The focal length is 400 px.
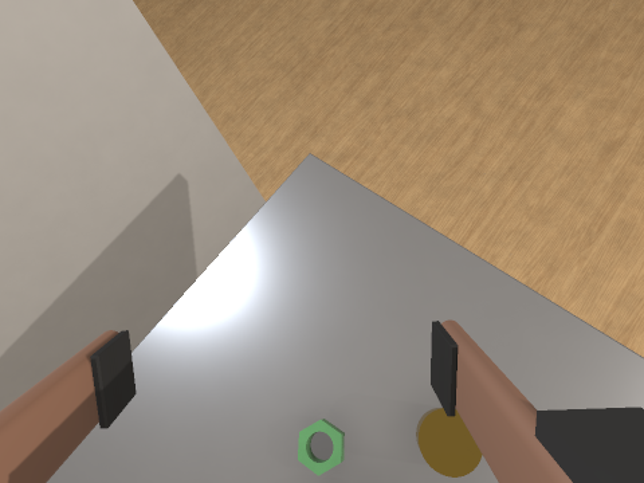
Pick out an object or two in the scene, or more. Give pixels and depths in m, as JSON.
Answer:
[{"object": "cylinder", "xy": [447, 443], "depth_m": 0.307}, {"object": "nut", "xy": [307, 452], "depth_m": 0.351}]

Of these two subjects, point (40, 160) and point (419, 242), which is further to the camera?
point (40, 160)

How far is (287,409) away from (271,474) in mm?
56

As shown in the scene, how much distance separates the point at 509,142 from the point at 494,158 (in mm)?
74

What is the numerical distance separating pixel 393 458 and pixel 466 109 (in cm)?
120.6

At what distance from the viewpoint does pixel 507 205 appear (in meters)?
1.145

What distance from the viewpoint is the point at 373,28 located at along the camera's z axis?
1.507 meters

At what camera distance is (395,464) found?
13.79 inches

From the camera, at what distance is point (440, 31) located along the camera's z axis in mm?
1442

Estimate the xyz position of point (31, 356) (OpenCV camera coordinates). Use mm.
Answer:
(-515, 203, 708)

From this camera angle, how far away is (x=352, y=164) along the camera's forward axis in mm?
1294

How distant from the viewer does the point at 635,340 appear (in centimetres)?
95.7

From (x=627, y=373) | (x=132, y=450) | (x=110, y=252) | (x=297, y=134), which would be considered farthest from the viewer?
(x=297, y=134)

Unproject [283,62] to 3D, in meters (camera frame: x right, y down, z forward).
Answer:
(-0.146, -0.691, 1.524)

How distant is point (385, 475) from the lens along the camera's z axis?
0.348 metres

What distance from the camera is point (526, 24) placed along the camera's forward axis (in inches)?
54.42

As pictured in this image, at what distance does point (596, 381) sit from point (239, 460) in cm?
33.2

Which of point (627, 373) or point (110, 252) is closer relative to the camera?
point (627, 373)
